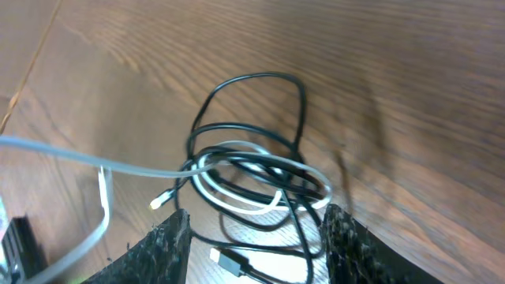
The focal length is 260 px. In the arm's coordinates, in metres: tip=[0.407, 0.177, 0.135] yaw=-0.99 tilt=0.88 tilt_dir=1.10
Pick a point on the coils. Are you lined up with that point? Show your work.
Coils: at (252, 173)
Going straight down, the gripper lands at: (337, 227)
Gap right in the picture: about -0.055 m
Gap up in the picture: about 0.042 m
Picture right, in the arm's axes = (cos(yaw), sin(yaw)) = (cos(-0.99), sin(-0.99)) = (0.549, -0.836)
Picture up, in the arm's axes = (-sin(yaw), cos(yaw)) = (0.836, 0.549)
Move = gap right * picture right + gap up * picture up = -0.055 * (0.549, -0.836) + 0.042 * (0.836, 0.549) = (0.005, 0.069) m
Goal = tip + move = (0.407, 0.177) + (0.005, 0.069) = (0.412, 0.246) m
Distance to move = sqrt(0.005^2 + 0.069^2) = 0.069 m
Lined up (within 0.02 m)? 0.069 >= 0.02, so no
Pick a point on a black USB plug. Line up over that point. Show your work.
Black USB plug: at (230, 260)
Going straight down, the gripper lands at: (337, 227)
Gap right in the picture: about -0.107 m
Gap up in the picture: about -0.033 m
Picture right, in the arm's axes = (cos(yaw), sin(yaw)) = (cos(-0.99), sin(-0.99)) = (0.549, -0.836)
Picture up, in the arm's axes = (-sin(yaw), cos(yaw)) = (0.836, 0.549)
Move = gap right * picture right + gap up * picture up = -0.107 * (0.549, -0.836) + (-0.033) * (0.836, 0.549) = (-0.086, 0.071) m
Goal = tip + move = (0.407, 0.177) + (-0.086, 0.071) = (0.321, 0.248) m
Distance to move = sqrt((-0.086)^2 + 0.071^2) = 0.112 m
Lined up before moving (within 0.02 m)? 0.112 >= 0.02, so no
